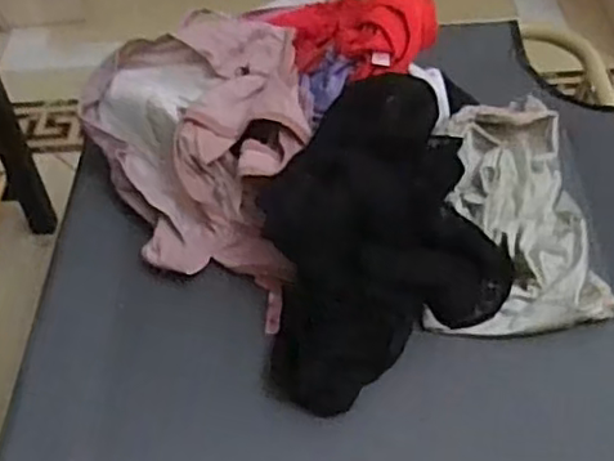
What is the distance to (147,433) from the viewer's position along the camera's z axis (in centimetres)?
61.7

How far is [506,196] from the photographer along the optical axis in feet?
2.28

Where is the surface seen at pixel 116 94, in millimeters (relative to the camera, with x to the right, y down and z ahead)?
(-170, -121, 703)

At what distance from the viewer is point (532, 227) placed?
0.67 m

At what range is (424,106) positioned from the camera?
26.31 inches

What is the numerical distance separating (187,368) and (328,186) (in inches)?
7.93

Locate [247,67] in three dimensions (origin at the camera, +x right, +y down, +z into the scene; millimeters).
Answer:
(-53, -147, 711)

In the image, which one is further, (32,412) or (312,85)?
(312,85)

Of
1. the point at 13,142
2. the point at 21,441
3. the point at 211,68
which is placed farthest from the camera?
the point at 13,142

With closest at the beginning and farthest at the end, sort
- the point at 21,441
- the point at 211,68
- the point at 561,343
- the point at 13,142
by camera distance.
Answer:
the point at 21,441
the point at 561,343
the point at 211,68
the point at 13,142

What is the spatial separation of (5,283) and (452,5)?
2.922ft

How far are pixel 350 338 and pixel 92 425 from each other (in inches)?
8.25

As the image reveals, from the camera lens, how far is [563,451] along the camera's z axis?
60.8 centimetres

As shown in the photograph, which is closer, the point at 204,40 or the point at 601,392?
the point at 601,392

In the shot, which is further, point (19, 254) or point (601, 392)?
point (19, 254)

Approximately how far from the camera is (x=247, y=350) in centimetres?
67.1

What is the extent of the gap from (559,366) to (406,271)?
15.6cm

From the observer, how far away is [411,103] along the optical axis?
0.66m

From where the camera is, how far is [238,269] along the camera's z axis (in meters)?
0.70

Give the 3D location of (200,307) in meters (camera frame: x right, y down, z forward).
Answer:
(-0.093, 0.067, 0.684)

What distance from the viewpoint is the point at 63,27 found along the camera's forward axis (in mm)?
1443

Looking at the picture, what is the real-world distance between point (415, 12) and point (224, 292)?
29.3 centimetres

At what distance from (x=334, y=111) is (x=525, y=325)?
0.24 m
